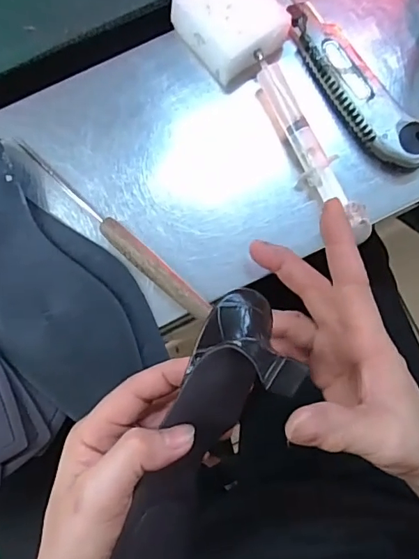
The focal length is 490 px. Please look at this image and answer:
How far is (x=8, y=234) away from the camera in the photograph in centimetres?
33.9

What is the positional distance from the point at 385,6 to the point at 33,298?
0.34 m

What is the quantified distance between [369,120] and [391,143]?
0.075 ft

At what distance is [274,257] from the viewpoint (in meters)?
0.31

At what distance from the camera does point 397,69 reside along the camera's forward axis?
0.38 m

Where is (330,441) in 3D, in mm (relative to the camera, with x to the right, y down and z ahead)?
(59, 79, 233)

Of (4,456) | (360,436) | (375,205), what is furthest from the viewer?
(375,205)

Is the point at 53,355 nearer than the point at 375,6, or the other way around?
the point at 53,355

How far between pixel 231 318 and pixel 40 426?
0.564 feet

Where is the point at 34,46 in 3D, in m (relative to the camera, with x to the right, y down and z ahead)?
(-0.137, -0.183, 0.405)

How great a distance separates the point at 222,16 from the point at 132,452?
0.30 metres

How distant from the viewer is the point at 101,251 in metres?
0.36

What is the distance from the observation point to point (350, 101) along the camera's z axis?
0.35m

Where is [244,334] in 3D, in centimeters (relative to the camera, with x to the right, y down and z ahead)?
(1.8, 2.9, 25.3)

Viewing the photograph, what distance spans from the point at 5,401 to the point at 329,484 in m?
0.28

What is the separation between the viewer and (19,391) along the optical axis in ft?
1.11

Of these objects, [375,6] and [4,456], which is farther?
[375,6]

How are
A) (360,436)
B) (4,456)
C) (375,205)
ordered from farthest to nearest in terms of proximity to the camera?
(375,205) → (4,456) → (360,436)

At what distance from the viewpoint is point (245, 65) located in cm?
36.6

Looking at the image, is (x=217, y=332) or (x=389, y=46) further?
(x=389, y=46)

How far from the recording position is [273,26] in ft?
1.15

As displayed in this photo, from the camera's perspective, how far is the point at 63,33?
1.335 ft

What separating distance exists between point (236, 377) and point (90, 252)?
5.91 inches
